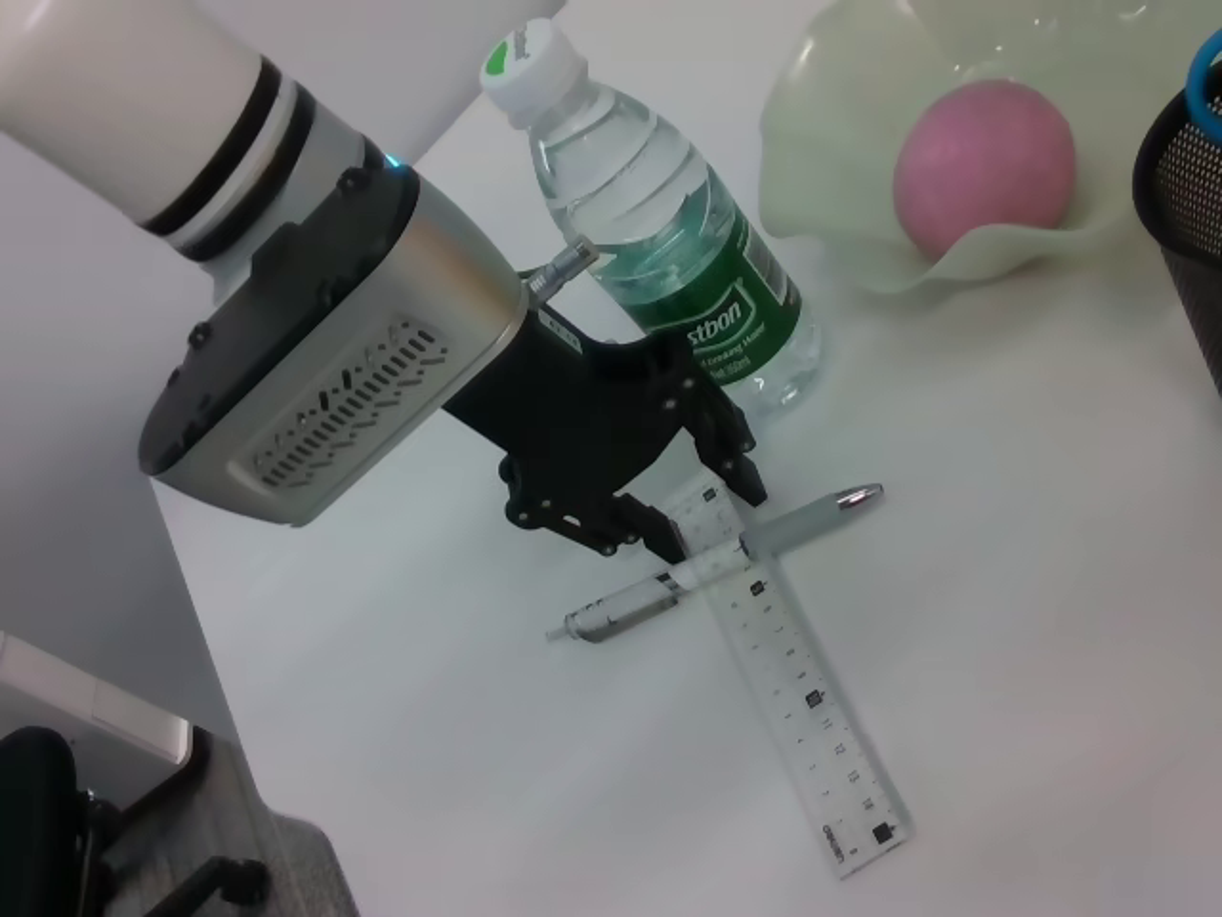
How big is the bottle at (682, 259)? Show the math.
True size ≈ 17.8 cm
Edges: (508, 38), (793, 400)
Size in pixels = √((793 − 508)² + (400 − 38)²) = 461 px
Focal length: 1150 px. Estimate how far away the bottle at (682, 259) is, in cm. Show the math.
Distance = focal length × true size / size in pixels = 1150 × 17.8 / 461 = 44.4 cm
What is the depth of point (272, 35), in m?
0.776
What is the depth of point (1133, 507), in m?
0.361
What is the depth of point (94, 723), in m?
1.704
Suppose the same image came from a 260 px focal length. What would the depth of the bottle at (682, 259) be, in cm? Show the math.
Distance = focal length × true size / size in pixels = 260 × 17.8 / 461 = 10.0 cm
